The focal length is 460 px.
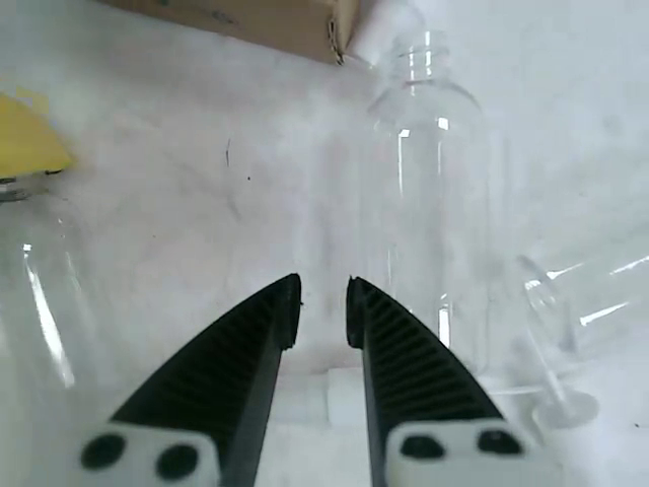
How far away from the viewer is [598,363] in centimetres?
18.0

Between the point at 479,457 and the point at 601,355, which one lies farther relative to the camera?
the point at 601,355

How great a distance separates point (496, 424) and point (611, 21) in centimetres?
17.2

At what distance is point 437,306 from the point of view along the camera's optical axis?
18.4cm

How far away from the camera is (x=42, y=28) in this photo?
0.190 m

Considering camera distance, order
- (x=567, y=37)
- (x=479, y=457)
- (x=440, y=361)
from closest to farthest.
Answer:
(x=479, y=457), (x=440, y=361), (x=567, y=37)

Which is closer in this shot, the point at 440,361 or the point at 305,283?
the point at 440,361

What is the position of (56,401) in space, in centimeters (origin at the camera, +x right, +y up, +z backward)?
(-11.6, -6.6, -19.2)

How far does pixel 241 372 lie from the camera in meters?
0.098

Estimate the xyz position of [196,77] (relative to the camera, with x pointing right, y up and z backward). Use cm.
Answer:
(-5.7, 6.9, -19.1)

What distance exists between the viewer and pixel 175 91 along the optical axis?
191mm

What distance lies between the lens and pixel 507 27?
0.586 ft

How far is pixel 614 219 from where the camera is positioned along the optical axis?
17.8 centimetres

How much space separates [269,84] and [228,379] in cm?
13.3

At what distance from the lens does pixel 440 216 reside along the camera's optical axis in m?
0.182

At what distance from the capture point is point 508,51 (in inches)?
7.03

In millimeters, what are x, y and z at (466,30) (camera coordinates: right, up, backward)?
(52, 83, -179)

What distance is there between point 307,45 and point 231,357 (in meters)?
0.122

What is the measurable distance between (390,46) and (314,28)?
3.7 cm

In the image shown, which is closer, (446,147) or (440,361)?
(440,361)

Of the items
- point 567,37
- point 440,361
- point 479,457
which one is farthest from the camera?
point 567,37

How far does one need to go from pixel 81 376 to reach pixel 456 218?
0.168m

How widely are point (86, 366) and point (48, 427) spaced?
0.103 feet
